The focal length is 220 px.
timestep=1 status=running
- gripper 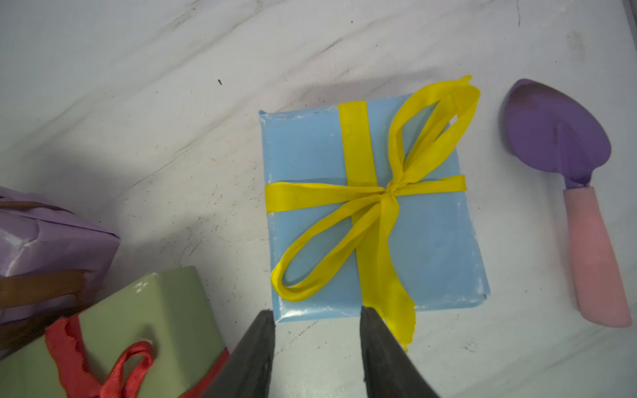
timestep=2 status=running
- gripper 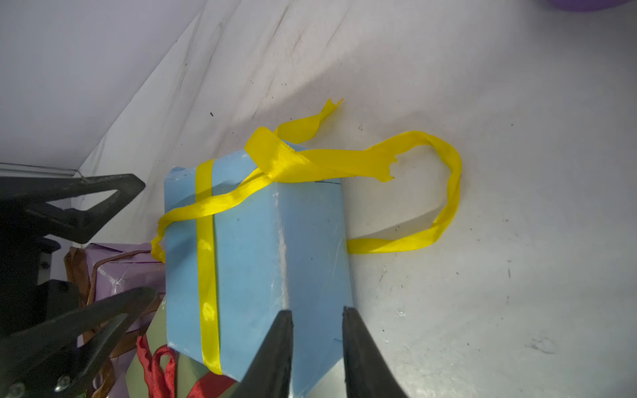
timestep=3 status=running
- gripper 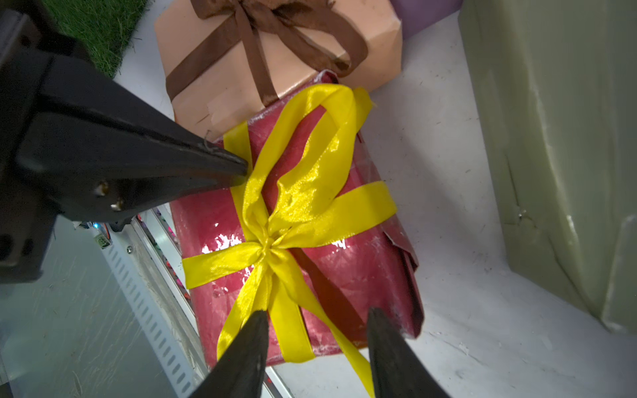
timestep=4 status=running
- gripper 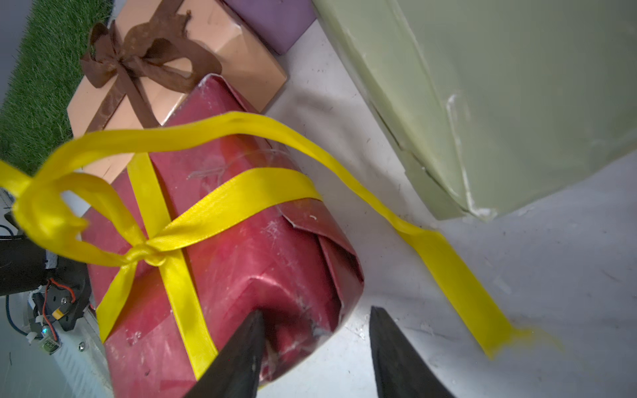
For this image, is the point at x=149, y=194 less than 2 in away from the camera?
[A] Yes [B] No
B
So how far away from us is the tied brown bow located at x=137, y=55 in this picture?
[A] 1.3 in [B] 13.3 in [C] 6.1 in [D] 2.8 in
C
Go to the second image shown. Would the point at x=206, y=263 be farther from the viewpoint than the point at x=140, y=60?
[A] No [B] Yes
A
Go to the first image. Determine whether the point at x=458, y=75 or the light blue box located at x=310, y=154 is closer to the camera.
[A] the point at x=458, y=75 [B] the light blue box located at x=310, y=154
B
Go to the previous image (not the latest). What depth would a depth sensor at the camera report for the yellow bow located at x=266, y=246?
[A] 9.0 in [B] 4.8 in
B
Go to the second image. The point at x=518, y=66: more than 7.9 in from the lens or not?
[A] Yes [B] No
B
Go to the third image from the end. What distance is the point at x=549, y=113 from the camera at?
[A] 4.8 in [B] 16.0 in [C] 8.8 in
A
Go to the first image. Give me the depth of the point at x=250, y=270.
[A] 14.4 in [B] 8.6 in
B
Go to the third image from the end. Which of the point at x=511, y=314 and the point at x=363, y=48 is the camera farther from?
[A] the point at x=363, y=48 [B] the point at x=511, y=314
A
